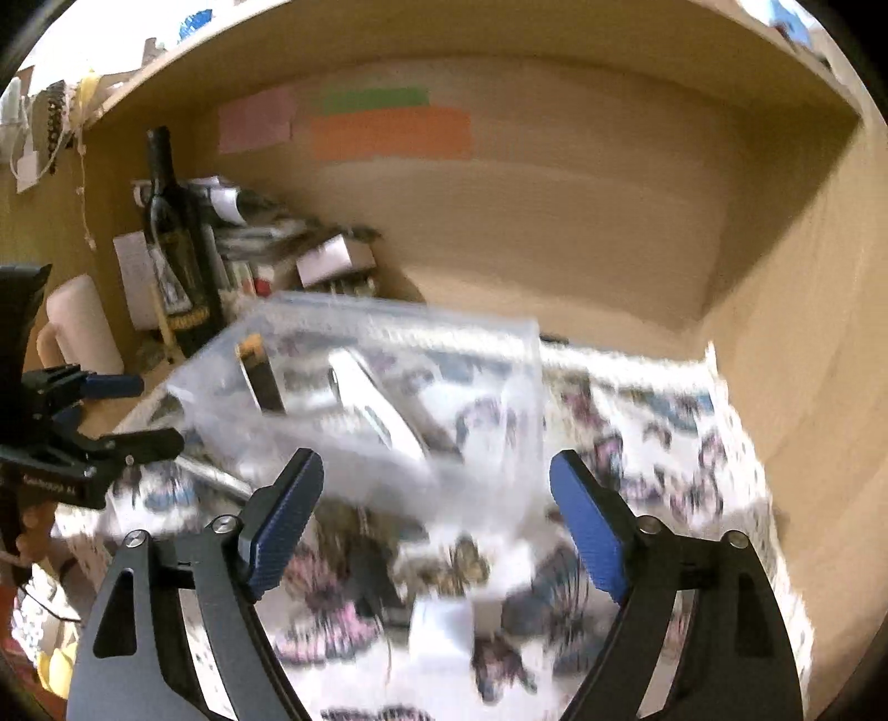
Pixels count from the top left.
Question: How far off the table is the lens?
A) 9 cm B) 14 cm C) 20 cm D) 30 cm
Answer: C)

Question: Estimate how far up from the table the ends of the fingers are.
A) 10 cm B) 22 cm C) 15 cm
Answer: A)

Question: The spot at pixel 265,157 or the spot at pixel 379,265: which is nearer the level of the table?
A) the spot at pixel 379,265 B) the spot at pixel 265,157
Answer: A)

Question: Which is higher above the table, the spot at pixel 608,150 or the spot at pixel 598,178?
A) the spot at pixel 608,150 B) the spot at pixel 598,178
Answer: A)

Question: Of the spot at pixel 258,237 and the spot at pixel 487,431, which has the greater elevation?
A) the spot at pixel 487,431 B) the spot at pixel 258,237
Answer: B)

